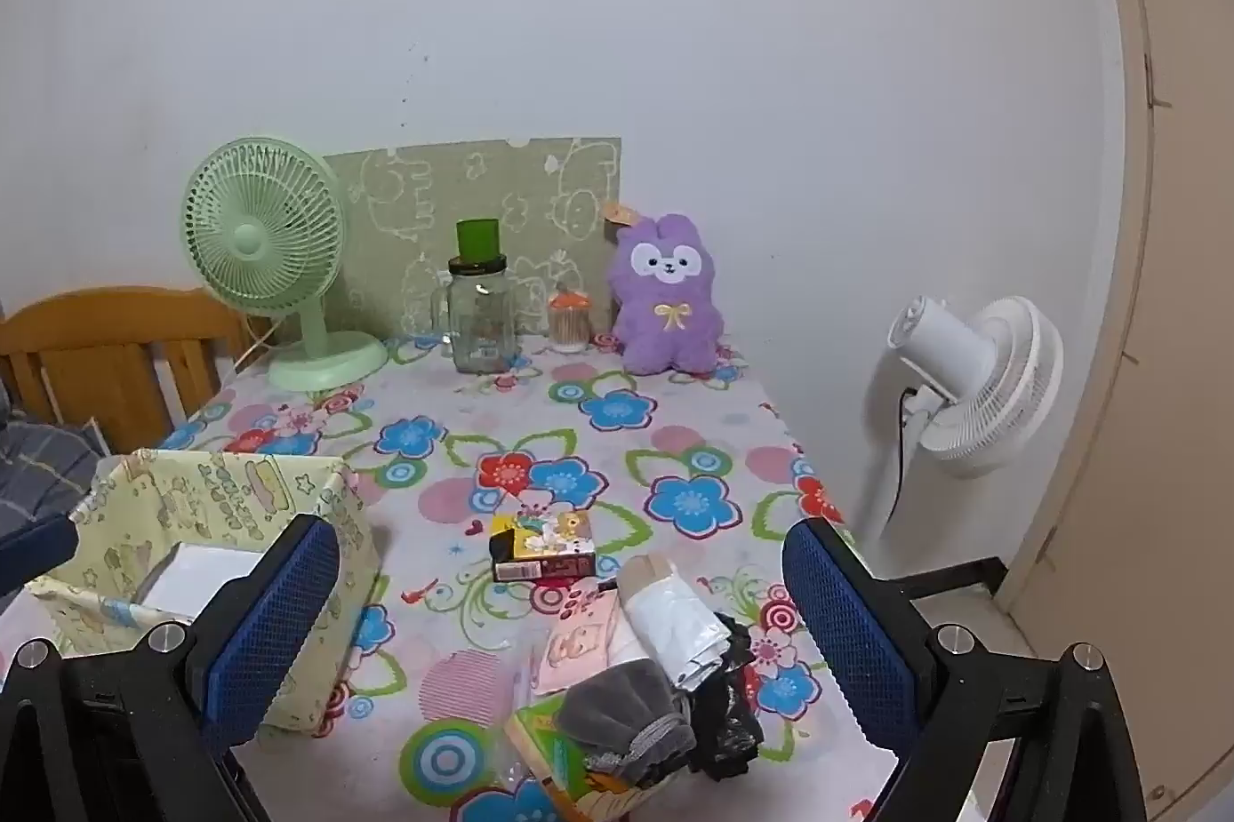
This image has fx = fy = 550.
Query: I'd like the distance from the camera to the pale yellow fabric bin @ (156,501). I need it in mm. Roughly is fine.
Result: 335
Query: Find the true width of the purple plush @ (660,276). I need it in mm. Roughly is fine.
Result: 117
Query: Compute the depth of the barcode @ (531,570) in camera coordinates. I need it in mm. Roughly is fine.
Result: 355
